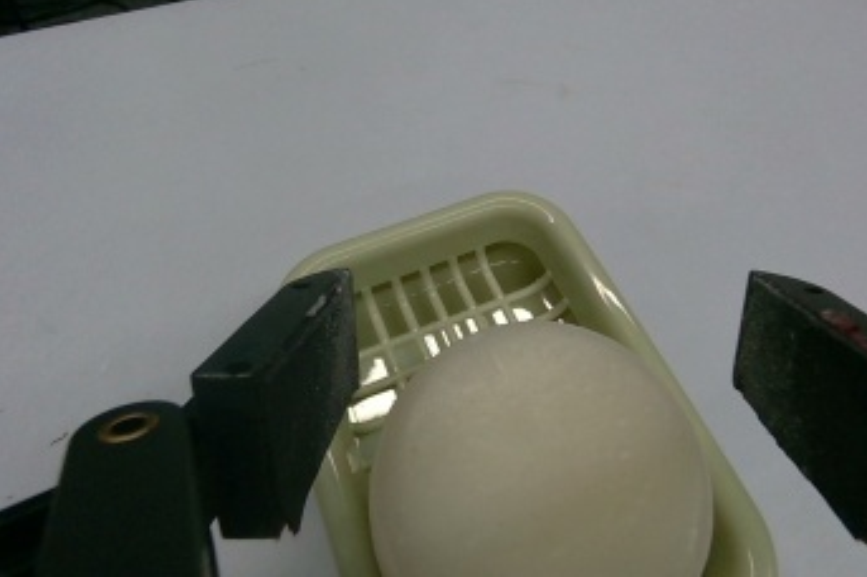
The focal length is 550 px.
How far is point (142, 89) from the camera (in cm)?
21.9
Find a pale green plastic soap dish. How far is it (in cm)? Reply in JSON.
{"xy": [486, 264], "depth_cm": 16.1}
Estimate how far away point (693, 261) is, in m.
0.19
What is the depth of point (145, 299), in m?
0.17
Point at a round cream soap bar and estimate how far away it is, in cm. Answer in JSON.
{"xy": [539, 477], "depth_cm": 9.9}
